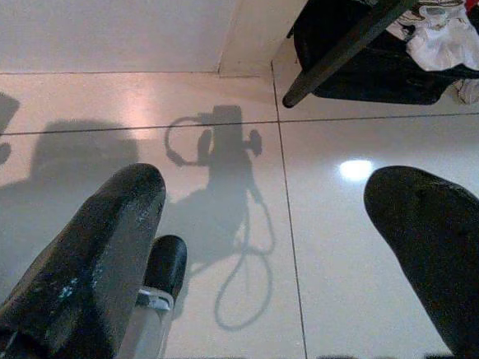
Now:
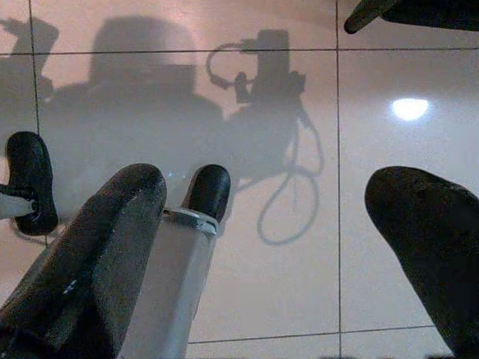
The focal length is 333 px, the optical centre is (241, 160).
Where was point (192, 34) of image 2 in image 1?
[146, 113]
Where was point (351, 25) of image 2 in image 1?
[288, 100]
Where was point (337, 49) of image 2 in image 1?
[278, 121]
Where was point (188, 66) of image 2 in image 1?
[143, 141]
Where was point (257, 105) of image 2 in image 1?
[209, 175]
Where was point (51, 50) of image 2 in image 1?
[3, 131]
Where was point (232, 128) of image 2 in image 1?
[186, 198]
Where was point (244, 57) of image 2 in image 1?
[195, 131]
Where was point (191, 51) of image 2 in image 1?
[145, 127]
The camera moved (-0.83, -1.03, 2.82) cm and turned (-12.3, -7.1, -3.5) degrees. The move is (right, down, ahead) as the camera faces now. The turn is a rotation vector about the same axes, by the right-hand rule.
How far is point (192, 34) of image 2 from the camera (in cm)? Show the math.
Same point in image 1: (146, 113)
Lens distortion: small
With the camera's turn undone = (146, 113) rotated by (12.3, 7.1, 3.5) degrees = (191, 34)
Parallax in x = 191 - 192 = -1 px, too small to triangulate
Estimated depth ~ 61.7 cm
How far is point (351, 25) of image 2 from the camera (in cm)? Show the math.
Same point in image 1: (288, 100)
Lens distortion: small
With the camera's turn undone = (288, 100) rotated by (12.3, 7.1, 3.5) degrees = (342, 24)
Parallax in x = 342 - 351 = -9 px, too small to triangulate
Estimated depth ~ 61.2 cm
